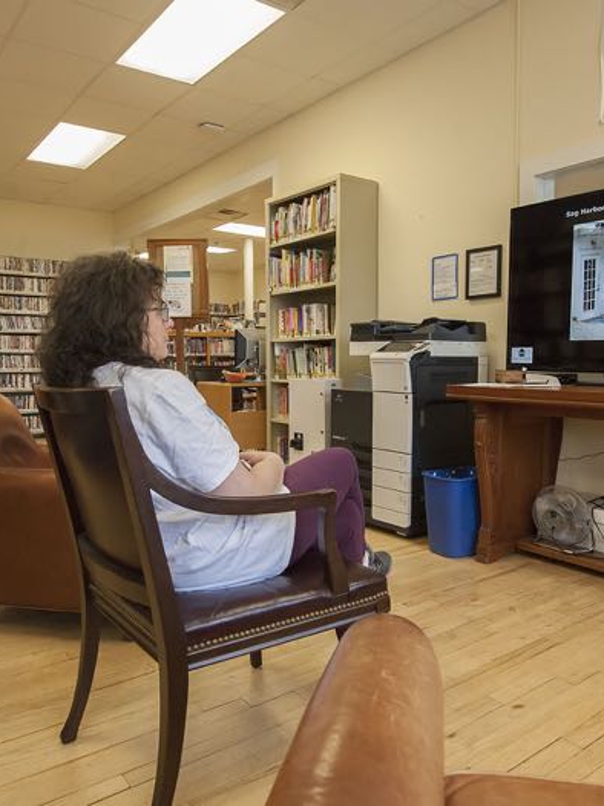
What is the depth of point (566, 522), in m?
2.938
